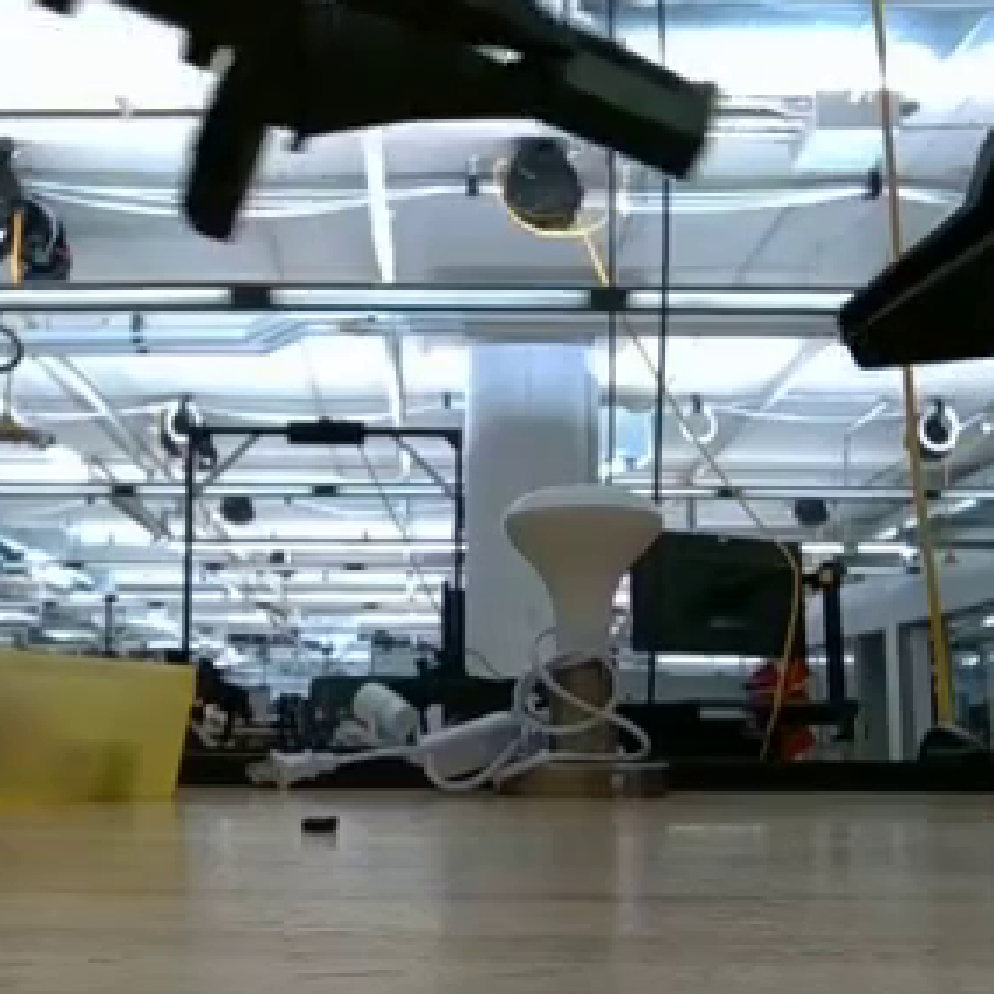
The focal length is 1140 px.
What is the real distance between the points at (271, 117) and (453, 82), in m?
0.06
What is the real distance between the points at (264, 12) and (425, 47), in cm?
4.9
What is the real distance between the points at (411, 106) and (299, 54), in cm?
3.5
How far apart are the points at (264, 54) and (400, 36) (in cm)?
4.2
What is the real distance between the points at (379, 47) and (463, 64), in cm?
2.5
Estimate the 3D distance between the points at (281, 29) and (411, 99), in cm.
4.6
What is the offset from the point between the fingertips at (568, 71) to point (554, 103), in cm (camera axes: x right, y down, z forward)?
-0.4, 0.8, 0.3
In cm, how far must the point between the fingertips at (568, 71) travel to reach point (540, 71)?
1.0
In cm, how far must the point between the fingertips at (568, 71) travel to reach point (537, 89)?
1.0
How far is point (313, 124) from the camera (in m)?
0.33
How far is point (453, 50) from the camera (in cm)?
33.9
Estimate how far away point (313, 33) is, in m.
0.33
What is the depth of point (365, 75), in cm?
32.9
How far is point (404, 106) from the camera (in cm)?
33.3
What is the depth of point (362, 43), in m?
0.33
